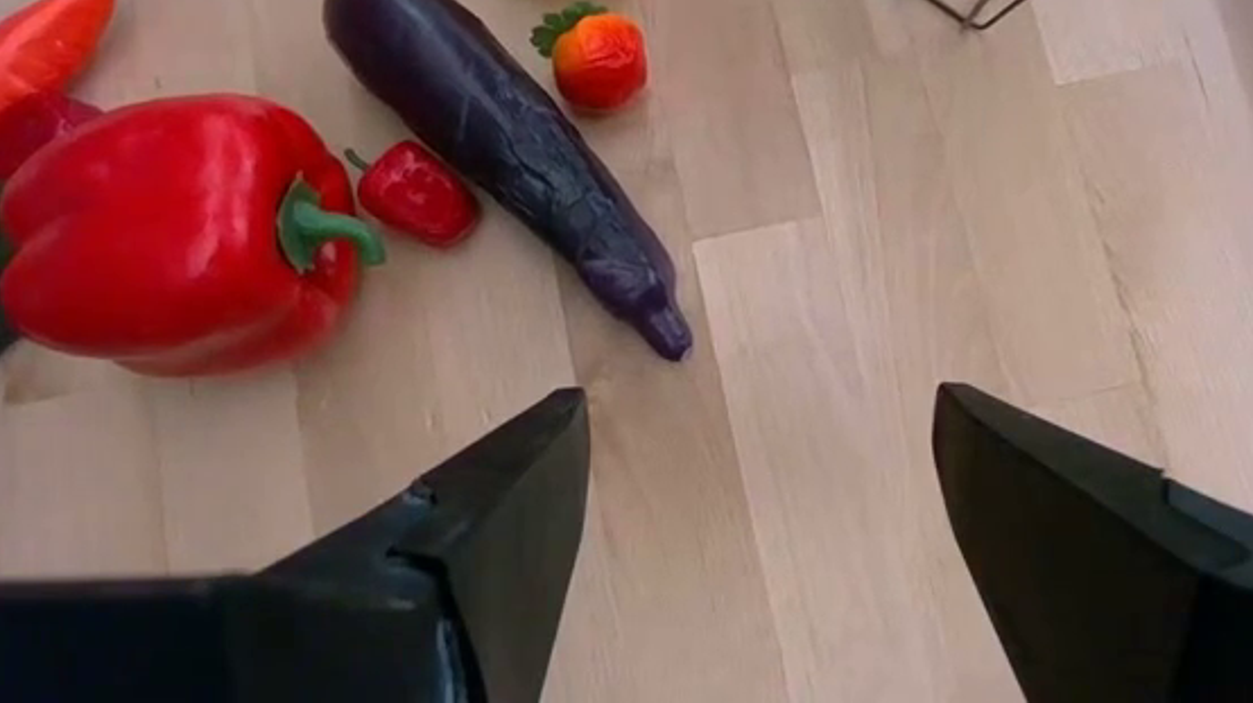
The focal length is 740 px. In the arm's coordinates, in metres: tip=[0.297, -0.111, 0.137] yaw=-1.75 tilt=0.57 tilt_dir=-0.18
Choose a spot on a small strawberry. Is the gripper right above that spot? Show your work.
Small strawberry: at (598, 55)
Spot straight below the gripper: (723, 440)
Error right in the picture ≈ -0.042 m
Error up in the picture ≈ 0.124 m
Picture right, in the arm's axes = (cos(yaw), sin(yaw)) = (cos(-1.75), sin(-1.75)) = (-0.178, -0.984)
Picture up, in the arm's axes = (-sin(yaw), cos(yaw)) = (0.984, -0.178)
Move = error right × picture right + error up × picture up = -0.042 × (-0.178, -0.984) + 0.124 × (0.984, -0.178) = (0.129, 0.019) m
Target = tip + move = (0.297, -0.111) + (0.129, 0.019) = (0.426, -0.092) m
Length of the move = √(0.129² + 0.019²) = 0.130 m
Lined up (within 0.02 m)? 0.130 ≥ 0.02, so no
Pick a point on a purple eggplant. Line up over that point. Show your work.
Purple eggplant: at (498, 127)
Spot straight below the gripper: (723, 440)
Error right in the picture ≈ -0.071 m
Error up in the picture ≈ 0.095 m
Picture right, in the arm's axes = (cos(yaw), sin(yaw)) = (cos(-1.75), sin(-1.75)) = (-0.178, -0.984)
Picture up, in the arm's axes = (-sin(yaw), cos(yaw)) = (0.984, -0.178)
Move = error right × picture right + error up × picture up = -0.071 × (-0.178, -0.984) + 0.095 × (0.984, -0.178) = (0.106, 0.053) m
Target = tip + move = (0.297, -0.111) + (0.106, 0.053) = (0.403, -0.058) m
Length of the move = √(0.106² + 0.053²) = 0.119 m
Lined up already (within 0.02 m)? 0.119 ≥ 0.02, so no
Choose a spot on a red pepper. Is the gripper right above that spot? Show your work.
Red pepper: at (161, 229)
Spot straight below the gripper: (723, 440)
Error right in the picture ≈ -0.147 m
Error up in the picture ≈ 0.052 m
Picture right, in the arm's axes = (cos(yaw), sin(yaw)) = (cos(-1.75), sin(-1.75)) = (-0.178, -0.984)
Picture up, in the arm's axes = (-sin(yaw), cos(yaw)) = (0.984, -0.178)
Move = error right × picture right + error up × picture up = -0.147 × (-0.178, -0.984) + 0.052 × (0.984, -0.178) = (0.077, 0.135) m
Target = tip + move = (0.297, -0.111) + (0.077, 0.135) = (0.374, 0.024) m
Length of the move = √(0.077² + 0.135²) = 0.155 m
Lined up (within 0.02 m)? 0.155 ≥ 0.02, so no
